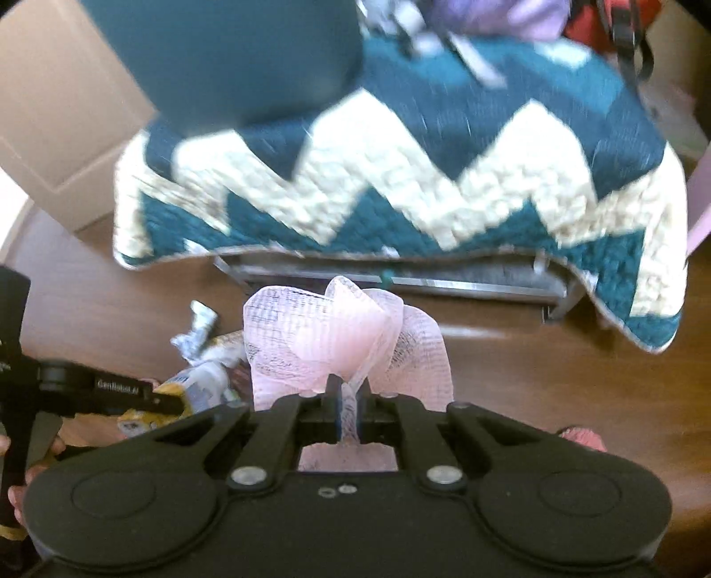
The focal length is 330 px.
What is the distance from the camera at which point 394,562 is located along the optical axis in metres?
0.036

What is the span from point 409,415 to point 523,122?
0.237 m

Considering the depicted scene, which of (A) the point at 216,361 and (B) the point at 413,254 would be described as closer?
(B) the point at 413,254

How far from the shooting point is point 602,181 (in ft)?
0.676

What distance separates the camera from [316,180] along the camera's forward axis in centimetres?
28.1

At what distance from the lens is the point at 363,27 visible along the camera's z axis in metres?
0.311

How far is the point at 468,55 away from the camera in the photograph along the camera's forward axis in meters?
0.244

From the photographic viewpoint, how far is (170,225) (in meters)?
0.386

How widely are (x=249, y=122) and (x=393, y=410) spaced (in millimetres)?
264

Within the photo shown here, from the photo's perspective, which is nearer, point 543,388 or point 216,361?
point 543,388

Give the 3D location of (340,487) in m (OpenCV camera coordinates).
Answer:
(-0.002, 0.034, 0.054)

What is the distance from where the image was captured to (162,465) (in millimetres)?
53

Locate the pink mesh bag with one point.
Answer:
[342,338]

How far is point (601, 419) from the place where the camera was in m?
0.414

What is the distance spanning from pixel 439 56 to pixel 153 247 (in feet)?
1.432

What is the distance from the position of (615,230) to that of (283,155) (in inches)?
13.10

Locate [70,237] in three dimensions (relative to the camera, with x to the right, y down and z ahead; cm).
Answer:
(-113.9, -26.6, 96.3)

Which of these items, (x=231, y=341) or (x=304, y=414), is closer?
(x=304, y=414)
